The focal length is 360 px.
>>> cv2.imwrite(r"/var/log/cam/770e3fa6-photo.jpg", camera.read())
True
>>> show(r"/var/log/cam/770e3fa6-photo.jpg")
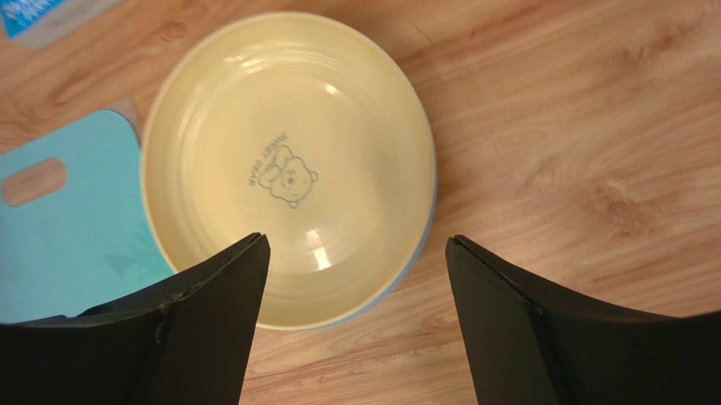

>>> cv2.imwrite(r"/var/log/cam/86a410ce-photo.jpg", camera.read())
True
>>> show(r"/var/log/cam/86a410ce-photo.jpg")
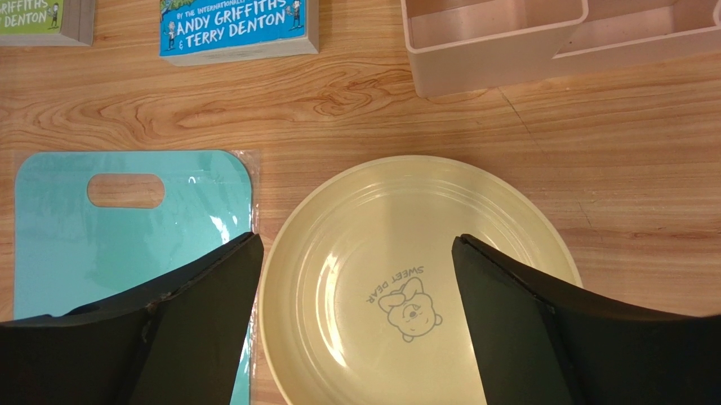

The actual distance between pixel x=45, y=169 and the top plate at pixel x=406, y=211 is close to 34.5 centimetres.
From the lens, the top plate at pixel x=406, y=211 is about 25.7 centimetres away.
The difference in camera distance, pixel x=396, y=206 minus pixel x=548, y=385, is 18.0 centimetres.
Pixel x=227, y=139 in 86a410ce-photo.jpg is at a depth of 30.2 centimetres.
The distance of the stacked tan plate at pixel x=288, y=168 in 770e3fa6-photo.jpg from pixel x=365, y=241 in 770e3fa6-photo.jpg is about 7.7 centimetres.
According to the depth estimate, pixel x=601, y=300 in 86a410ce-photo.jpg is 8.1 centimetres from the camera.
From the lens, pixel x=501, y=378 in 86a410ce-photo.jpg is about 10.2 centimetres away.
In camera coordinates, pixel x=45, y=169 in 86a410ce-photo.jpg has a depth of 34.3 centimetres.
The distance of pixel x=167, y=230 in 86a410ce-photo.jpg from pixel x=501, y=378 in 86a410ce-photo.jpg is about 29.7 centimetres.
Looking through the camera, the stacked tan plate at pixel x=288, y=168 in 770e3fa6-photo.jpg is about 26.4 centimetres away.
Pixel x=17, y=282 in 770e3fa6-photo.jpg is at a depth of 35.1 centimetres.
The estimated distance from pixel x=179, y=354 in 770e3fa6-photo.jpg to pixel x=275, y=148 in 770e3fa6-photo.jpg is 20.1 centimetres.
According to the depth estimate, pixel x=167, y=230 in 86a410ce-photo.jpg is 31.5 centimetres from the camera.
